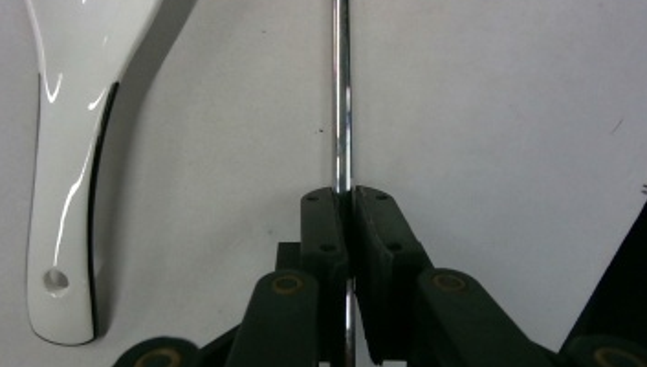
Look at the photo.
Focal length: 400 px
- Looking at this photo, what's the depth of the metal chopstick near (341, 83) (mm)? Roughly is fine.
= 110
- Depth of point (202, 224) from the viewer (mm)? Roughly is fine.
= 109
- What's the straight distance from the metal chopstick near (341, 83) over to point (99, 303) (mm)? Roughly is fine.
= 90
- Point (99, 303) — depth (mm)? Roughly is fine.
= 107
